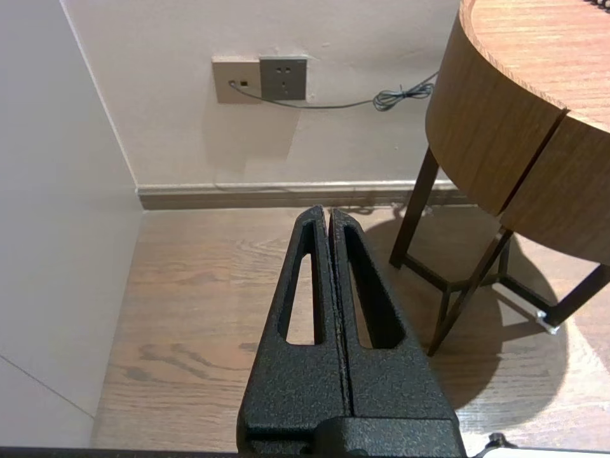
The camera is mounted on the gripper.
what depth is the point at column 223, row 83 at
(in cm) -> 77.9 centimetres
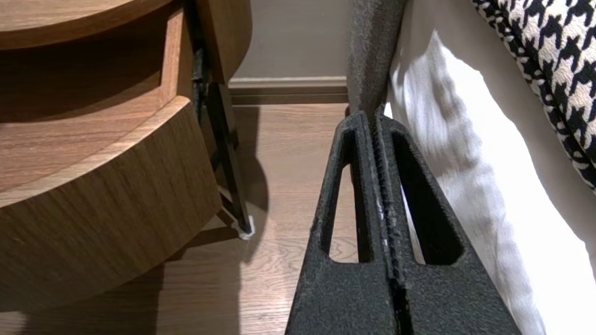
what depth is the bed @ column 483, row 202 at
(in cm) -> 30.0 centimetres
